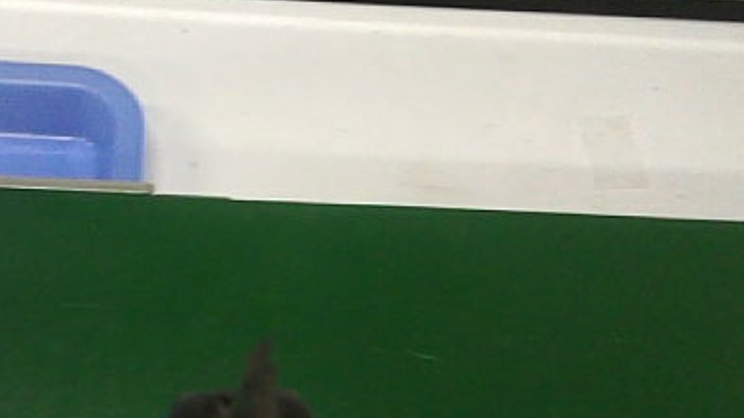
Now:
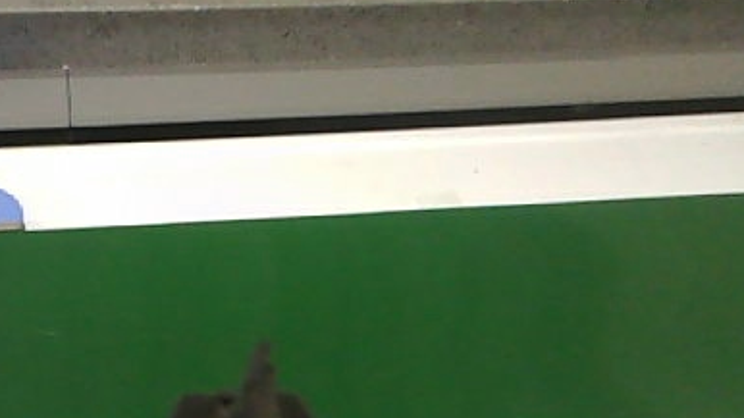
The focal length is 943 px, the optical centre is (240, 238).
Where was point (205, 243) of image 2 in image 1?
[351, 235]
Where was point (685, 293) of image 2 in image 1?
out of view
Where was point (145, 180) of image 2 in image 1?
[278, 60]
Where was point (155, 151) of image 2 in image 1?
[292, 16]
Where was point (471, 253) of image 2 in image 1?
[650, 286]
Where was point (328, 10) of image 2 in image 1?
out of view
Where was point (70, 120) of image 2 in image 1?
out of view
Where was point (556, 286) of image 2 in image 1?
[739, 349]
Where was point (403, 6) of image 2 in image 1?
out of view
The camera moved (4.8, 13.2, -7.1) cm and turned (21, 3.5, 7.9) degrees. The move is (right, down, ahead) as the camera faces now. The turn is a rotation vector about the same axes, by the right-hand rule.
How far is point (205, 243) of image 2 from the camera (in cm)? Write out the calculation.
In image 1: (351, 235)
Lens distortion: small
Without the rotation = (351, 235) rotated by (-21, -3.5, -7.9) degrees = (321, 582)
Shift in y = 582 - 243 = 339 px
Pixels from centre = 582 - 238 = 344 px
Depth = (focal length · move down - pixels from centre · move ahead) / shift = (943 · 13.2 - 344 · (-7.1)) / 339 = (12447.6 - (-2442.4)) / 339 = 14890 / 339 = 43.9 cm
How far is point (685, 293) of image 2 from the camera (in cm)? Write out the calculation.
In image 1: out of view, so can't triangulate
Estimated depth ≈ 42.3 cm
